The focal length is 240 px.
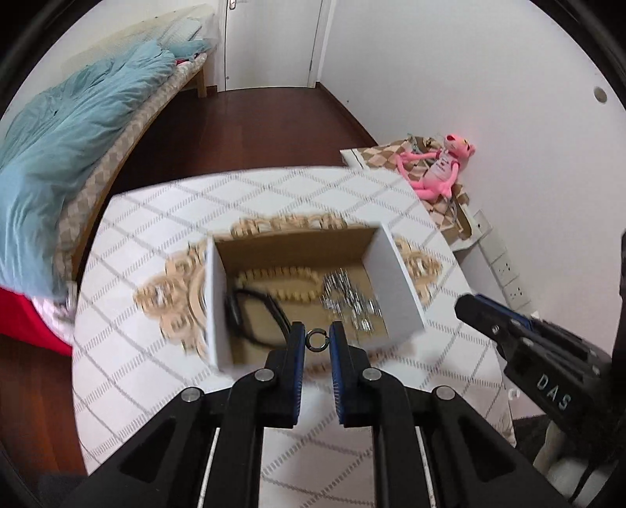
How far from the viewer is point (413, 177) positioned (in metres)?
0.817

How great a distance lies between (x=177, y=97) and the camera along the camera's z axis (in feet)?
5.049

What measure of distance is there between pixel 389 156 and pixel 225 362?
35.26 inches

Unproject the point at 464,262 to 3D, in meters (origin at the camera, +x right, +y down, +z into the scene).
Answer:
(0.559, -0.014, 0.778)

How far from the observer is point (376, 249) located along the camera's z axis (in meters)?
0.264

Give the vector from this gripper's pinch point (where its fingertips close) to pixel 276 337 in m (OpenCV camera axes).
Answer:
(-0.039, 0.040, 0.108)

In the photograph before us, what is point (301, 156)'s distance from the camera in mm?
1187

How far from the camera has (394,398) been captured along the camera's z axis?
2.48 inches

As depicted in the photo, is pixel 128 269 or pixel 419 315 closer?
pixel 419 315

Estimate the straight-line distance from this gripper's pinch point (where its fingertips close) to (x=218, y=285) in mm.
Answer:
119

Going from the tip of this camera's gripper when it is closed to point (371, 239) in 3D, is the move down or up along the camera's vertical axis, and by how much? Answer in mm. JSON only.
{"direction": "up", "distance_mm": 65}

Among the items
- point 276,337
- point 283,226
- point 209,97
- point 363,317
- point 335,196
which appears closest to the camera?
point 276,337

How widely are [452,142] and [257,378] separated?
84.5cm

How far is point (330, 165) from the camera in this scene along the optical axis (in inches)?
46.46

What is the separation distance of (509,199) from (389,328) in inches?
25.38

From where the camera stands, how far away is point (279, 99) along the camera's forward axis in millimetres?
1641

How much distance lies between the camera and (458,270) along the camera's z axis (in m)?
0.327

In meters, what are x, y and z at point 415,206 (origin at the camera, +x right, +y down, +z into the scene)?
(0.176, -0.104, 0.389)

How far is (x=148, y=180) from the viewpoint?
0.957 meters

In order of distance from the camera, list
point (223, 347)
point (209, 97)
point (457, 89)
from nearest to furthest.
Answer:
point (223, 347), point (457, 89), point (209, 97)

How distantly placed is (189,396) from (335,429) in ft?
0.631

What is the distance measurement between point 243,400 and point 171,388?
201 mm

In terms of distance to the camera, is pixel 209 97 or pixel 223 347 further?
pixel 209 97

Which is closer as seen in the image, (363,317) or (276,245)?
(276,245)

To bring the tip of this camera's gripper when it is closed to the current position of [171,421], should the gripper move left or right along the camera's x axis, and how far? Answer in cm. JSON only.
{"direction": "left", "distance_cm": 4.1}

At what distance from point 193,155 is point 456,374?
1417 millimetres

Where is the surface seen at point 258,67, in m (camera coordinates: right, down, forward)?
(-0.513, -1.805, 1.583)
